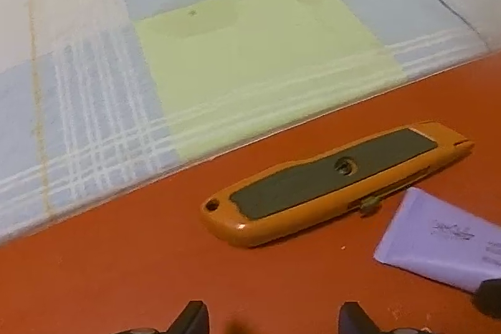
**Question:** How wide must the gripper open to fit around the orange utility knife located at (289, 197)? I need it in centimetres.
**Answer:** Approx. 3.0 centimetres.

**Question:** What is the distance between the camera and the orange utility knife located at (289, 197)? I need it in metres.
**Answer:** Approx. 0.214 metres.

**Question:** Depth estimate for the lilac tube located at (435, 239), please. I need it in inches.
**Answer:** Approx. 8.2 inches.

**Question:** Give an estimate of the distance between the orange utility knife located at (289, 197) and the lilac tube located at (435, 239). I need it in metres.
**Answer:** Approx. 0.071 metres.

